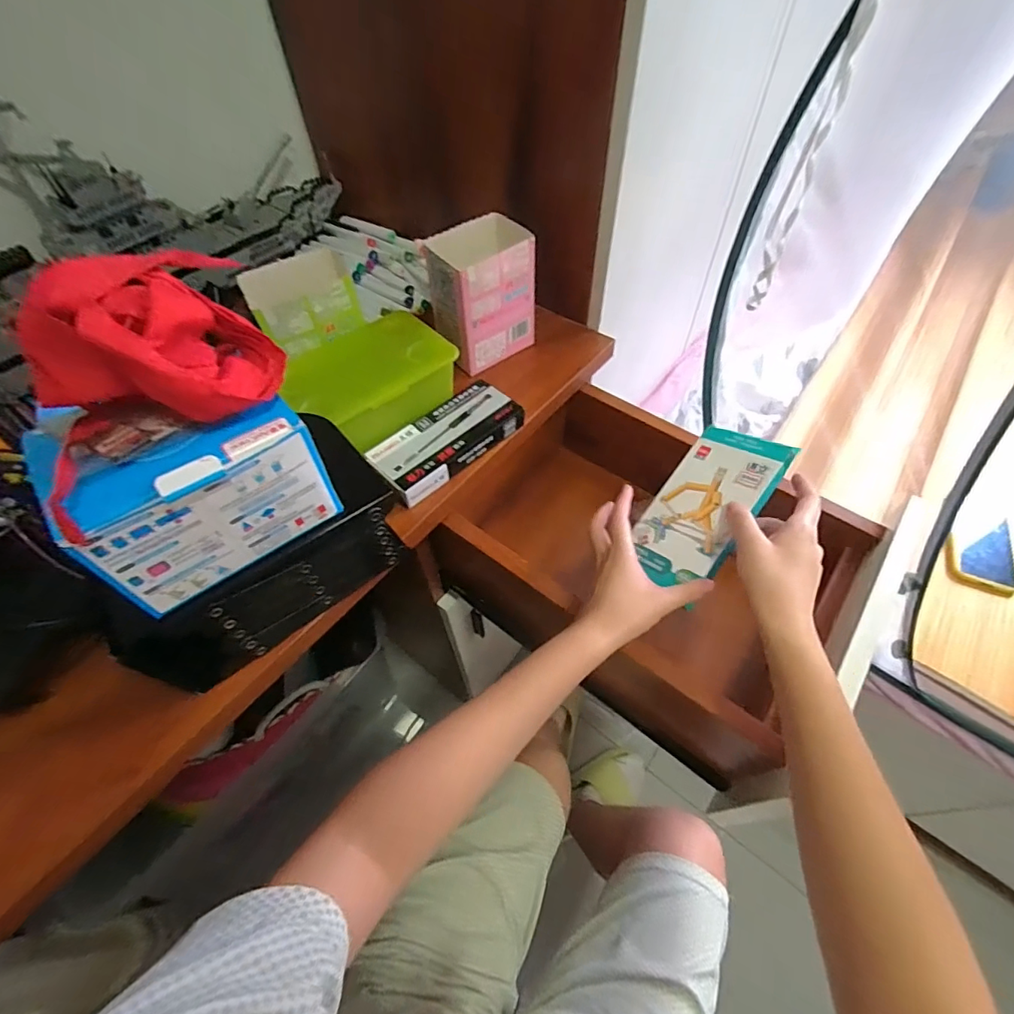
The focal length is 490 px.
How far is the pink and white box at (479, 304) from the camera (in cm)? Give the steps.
Opposite edges: (479, 217), (479, 374)
Real size: about 17.5 cm
Size in the image = 374 - 217 = 157 px
Depth = focal length * real size / size in the image = 490 * 17.5 / 157 = 54.6 cm
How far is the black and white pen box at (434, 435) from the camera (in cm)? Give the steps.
Opposite edges: (387, 481), (507, 395)
Real size: about 14.8 cm
Size in the image = sqrt((507 - 387)^2 + (481 - 395)^2) = 148 px
Depth = focal length * real size / size in the image = 490 * 14.8 / 148 = 49.0 cm
